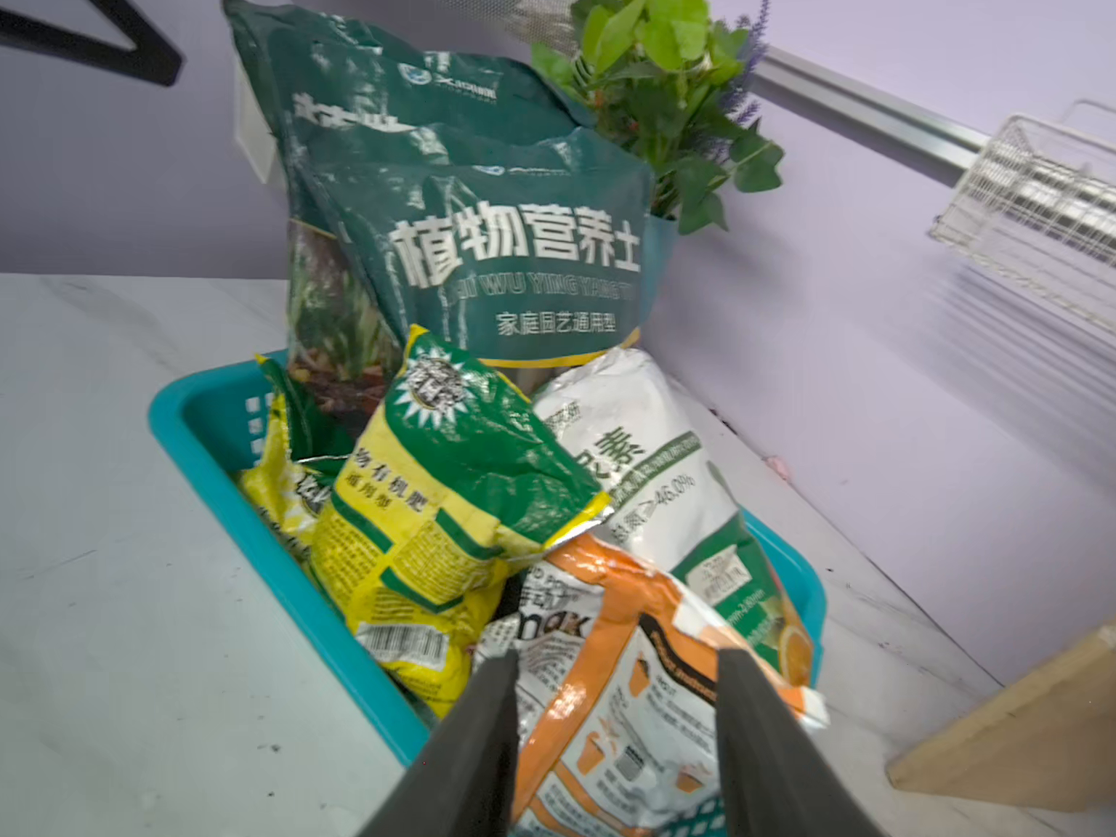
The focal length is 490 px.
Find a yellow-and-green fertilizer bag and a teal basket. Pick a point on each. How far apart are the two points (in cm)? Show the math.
Yellow-and-green fertilizer bag: at (458, 493), depth ≈ 19.1 cm
Teal basket: at (211, 408), depth ≈ 26.8 cm
Difference across the image ≈ 16.3 cm
Depth difference = 26.8 - 19.1 = 7.7 cm
Straight-line distance = √(difference across the image² + depth difference²) = √(16.3² + 7.7²) = 18.0 cm
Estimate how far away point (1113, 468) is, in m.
0.421
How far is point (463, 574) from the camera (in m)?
0.186
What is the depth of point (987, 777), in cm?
35.4
